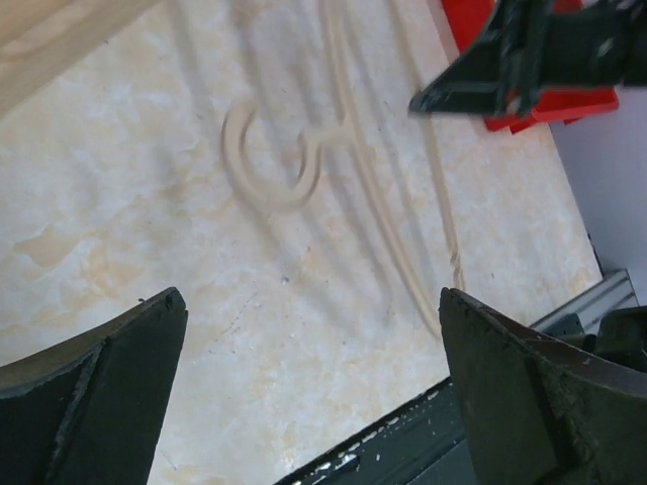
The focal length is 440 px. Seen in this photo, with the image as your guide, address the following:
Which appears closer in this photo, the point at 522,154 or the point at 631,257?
the point at 522,154

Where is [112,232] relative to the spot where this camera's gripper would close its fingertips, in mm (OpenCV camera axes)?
(-166, -27, 197)

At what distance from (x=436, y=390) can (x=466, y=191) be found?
26.8 cm

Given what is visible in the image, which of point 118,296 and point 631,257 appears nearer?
point 118,296

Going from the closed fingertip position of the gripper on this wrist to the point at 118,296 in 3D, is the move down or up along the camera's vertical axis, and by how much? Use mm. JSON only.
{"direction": "down", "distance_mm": 23}

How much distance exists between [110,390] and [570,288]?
0.741 metres

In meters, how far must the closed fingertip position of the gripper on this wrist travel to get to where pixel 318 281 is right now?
0.294

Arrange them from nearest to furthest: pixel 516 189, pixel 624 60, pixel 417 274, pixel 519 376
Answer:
pixel 519 376 < pixel 624 60 < pixel 417 274 < pixel 516 189

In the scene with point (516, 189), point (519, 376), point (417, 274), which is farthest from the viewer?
point (516, 189)

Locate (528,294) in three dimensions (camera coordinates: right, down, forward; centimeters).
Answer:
(29.1, 7.4, 62.8)

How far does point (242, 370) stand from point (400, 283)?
8.30 inches

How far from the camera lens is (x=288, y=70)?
47.9 cm

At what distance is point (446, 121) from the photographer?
0.610 meters

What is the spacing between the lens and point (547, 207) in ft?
2.311

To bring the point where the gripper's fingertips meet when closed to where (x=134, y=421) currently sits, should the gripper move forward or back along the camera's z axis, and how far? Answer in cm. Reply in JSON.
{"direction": "back", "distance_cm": 4.4}

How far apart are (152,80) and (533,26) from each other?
31.6 centimetres

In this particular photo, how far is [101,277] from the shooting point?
0.334m

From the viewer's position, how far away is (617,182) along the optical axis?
0.778 metres

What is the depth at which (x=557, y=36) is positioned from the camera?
0.316 m

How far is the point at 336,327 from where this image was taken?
442mm

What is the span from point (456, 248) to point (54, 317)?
0.450m

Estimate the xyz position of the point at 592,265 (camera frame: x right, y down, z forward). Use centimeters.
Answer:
(45.4, 3.8, 74.4)

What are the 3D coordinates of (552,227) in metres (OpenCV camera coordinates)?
(0.364, -0.023, 0.701)

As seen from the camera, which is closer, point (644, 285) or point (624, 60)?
point (624, 60)

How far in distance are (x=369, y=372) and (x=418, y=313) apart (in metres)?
0.096

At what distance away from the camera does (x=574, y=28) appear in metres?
0.312

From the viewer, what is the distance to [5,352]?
0.292m
